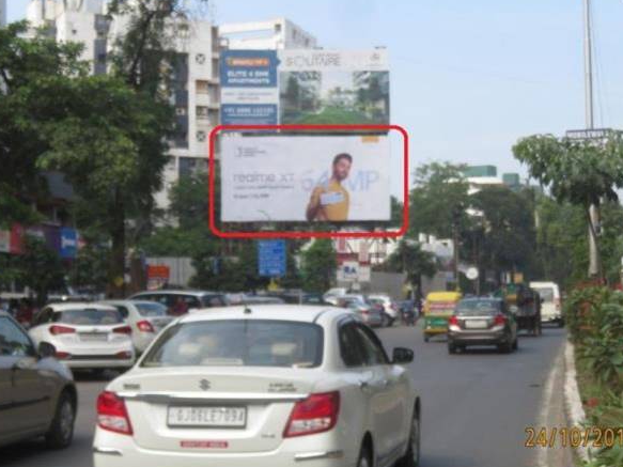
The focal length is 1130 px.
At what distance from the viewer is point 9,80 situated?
2458 centimetres

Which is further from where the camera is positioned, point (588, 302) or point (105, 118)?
point (105, 118)

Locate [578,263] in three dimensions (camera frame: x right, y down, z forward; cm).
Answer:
(1019, 114, 4316)

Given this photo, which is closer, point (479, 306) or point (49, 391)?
point (49, 391)

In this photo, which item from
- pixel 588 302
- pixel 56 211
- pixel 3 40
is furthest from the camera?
pixel 56 211

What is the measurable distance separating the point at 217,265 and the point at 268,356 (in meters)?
53.9

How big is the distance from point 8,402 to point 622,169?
566 inches

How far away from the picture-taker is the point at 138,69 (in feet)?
117

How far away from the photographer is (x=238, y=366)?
754 cm

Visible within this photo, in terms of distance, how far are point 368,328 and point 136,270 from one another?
34.3 m

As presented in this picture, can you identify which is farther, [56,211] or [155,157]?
[56,211]

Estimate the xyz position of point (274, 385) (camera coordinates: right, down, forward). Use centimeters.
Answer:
(-23, 95, 706)

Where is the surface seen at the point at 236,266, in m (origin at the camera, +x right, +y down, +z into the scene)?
(-4.12, 1.82, 62.31)

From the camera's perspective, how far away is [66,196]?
1893 inches

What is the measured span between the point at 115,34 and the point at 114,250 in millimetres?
7272

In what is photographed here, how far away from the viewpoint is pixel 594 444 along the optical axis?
5605 mm

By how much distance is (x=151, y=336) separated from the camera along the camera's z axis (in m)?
23.7

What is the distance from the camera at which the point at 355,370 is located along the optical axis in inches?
318

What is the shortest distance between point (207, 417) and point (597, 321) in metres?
8.20

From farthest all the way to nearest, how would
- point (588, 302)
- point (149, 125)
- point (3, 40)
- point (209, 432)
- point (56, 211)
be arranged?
point (56, 211) > point (149, 125) > point (3, 40) > point (588, 302) > point (209, 432)

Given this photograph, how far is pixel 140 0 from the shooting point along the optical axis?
3519cm

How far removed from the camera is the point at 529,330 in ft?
140

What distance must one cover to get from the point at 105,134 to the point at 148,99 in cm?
705
